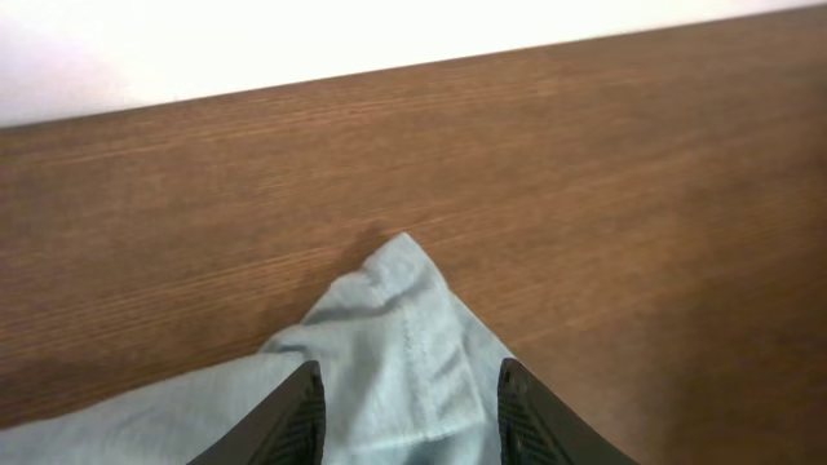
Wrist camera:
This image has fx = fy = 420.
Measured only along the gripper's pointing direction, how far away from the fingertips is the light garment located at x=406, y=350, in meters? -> About 0.035 meters, forward only.
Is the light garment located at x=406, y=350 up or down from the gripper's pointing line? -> Shift down.
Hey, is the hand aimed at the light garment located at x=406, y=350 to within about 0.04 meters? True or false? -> True
